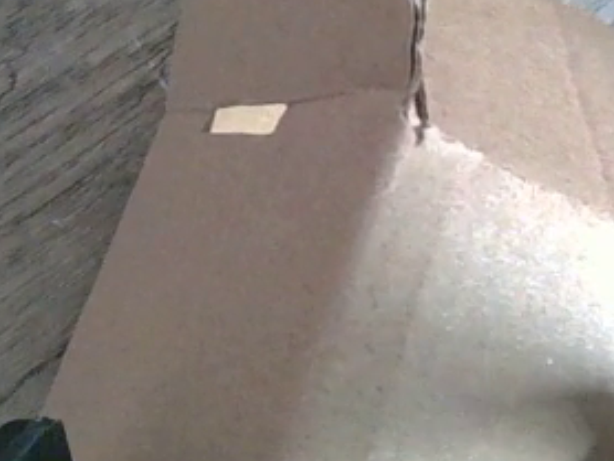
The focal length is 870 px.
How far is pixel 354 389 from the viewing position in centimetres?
8.3

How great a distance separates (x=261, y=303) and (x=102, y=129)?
0.087 meters

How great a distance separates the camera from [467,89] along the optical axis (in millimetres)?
88

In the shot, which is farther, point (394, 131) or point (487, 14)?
point (487, 14)

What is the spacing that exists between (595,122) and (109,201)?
0.334 feet

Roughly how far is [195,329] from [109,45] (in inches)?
3.18

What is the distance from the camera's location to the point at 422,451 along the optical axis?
86 millimetres

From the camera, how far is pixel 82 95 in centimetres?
16.7

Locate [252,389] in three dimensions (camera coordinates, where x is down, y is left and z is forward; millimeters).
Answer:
(16, 5, 91)

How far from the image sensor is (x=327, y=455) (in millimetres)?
83

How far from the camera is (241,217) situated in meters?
0.104

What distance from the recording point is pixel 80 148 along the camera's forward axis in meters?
0.168

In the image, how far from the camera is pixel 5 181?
16.2cm

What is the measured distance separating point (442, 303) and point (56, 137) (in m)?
0.104

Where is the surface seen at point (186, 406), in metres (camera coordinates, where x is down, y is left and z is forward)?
(0.021, 0.014, 0.105)

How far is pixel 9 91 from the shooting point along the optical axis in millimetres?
160

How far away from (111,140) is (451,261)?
0.103 metres

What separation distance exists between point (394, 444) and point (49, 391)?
10.1cm

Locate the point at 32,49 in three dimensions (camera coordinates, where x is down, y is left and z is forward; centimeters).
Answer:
(-3.4, 5.1, 16.2)
